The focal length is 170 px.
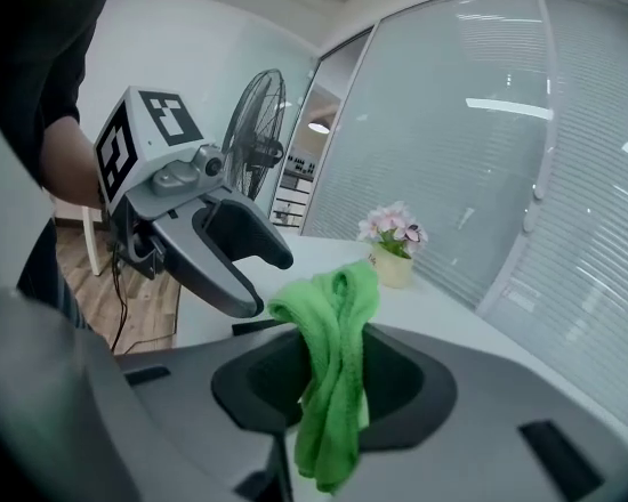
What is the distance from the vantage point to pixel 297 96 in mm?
1367

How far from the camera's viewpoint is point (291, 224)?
2.838 meters

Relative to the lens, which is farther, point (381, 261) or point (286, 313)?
point (381, 261)

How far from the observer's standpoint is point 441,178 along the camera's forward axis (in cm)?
45.3

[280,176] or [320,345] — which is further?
[280,176]

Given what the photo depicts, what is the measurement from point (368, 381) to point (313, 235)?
1.035m

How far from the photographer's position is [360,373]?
8.4 cm

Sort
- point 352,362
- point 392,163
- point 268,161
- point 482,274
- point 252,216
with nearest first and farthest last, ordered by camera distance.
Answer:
point 352,362
point 252,216
point 482,274
point 392,163
point 268,161

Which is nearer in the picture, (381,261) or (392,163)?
(381,261)

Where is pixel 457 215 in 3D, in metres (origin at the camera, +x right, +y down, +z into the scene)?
(0.446, -0.110, 0.418)

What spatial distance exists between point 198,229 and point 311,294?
0.302 feet

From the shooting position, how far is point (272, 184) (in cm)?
185.8

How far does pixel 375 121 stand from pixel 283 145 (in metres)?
1.192

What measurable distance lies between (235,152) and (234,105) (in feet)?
3.247

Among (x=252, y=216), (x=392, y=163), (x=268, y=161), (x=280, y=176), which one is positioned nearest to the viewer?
(x=252, y=216)

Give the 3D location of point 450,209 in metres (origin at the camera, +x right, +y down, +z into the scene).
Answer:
(0.435, -0.131, 0.435)

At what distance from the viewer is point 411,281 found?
1.455ft

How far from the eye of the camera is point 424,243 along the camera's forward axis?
12.23 inches

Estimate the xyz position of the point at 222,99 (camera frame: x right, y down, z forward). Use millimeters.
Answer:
(-864, -1289, 1130)

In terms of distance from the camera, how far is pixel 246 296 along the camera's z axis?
0.359 ft

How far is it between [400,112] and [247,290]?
0.884 meters

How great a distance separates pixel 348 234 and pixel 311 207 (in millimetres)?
415

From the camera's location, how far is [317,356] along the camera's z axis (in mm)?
87
